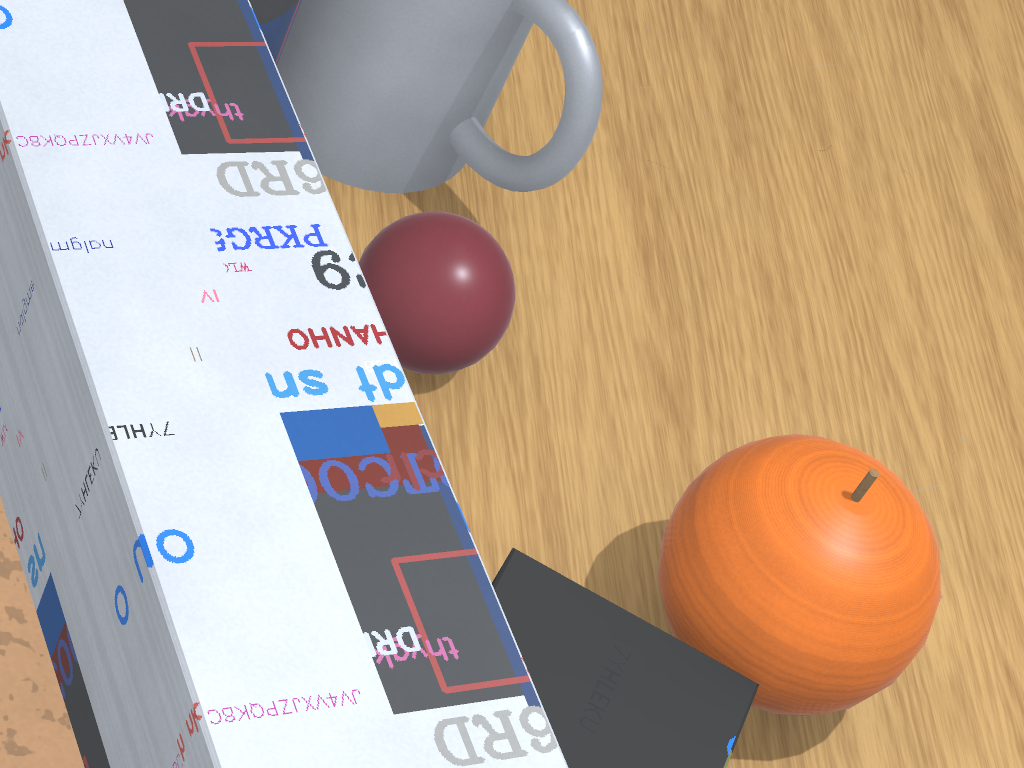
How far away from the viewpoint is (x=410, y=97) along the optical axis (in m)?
0.674

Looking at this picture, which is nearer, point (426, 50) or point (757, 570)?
point (757, 570)

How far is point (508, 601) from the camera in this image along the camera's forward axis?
585mm

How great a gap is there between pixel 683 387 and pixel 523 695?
0.299m

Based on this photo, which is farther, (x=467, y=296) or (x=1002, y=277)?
(x=1002, y=277)

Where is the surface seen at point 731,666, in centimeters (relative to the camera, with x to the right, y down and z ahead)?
(5.3, 6.8, 59.7)

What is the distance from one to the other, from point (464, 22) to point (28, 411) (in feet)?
0.811

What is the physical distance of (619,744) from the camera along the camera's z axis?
570 millimetres

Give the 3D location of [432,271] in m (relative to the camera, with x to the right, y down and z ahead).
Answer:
(-0.020, -0.029, 0.631)

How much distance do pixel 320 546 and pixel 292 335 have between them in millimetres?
45

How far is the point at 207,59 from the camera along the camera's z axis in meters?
0.472

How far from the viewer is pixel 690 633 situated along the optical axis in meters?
0.603

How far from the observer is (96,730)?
1.381 ft

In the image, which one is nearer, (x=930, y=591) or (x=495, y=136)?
(x=930, y=591)

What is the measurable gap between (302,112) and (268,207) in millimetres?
240

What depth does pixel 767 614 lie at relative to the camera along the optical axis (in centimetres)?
58.6

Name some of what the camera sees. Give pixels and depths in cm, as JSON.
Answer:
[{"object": "mug", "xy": [431, 89], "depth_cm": 67.2}]

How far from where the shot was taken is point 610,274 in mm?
713
